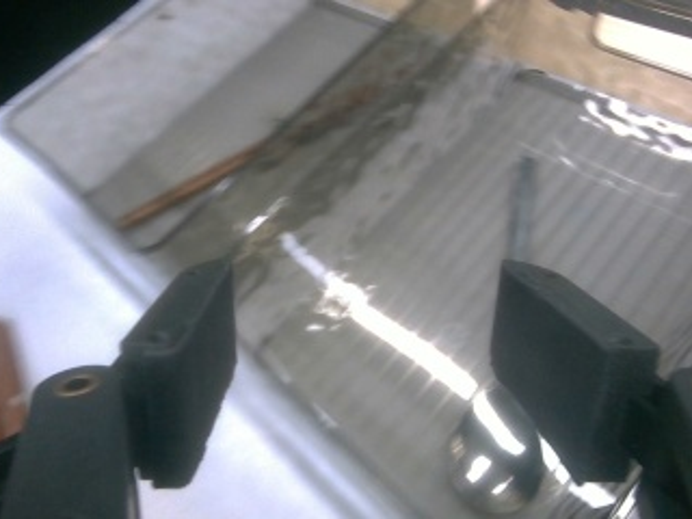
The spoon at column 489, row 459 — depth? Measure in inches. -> Depth: 7.7 in.
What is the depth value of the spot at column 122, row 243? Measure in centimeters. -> It's roughly 29.5 cm from the lens.
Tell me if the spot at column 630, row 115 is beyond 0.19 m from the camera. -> yes
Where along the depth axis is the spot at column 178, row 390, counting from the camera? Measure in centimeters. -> 6.5 cm, roughly.
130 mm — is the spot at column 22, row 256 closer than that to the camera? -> no
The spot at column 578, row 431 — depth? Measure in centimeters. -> Around 7.5 cm.
